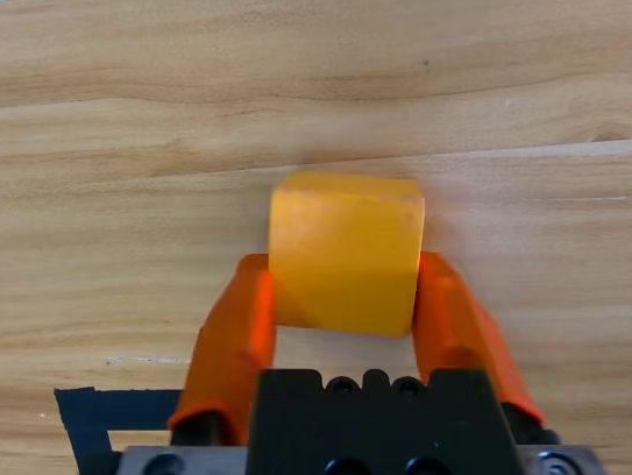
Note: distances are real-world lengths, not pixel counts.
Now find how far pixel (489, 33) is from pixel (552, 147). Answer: 4.0 centimetres
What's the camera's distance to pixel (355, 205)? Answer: 12.0 centimetres
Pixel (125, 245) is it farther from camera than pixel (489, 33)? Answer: Yes
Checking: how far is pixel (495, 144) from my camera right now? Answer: 14.5 centimetres
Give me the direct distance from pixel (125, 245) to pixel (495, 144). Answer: 13.7 centimetres
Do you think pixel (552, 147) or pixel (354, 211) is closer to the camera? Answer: Pixel (354, 211)
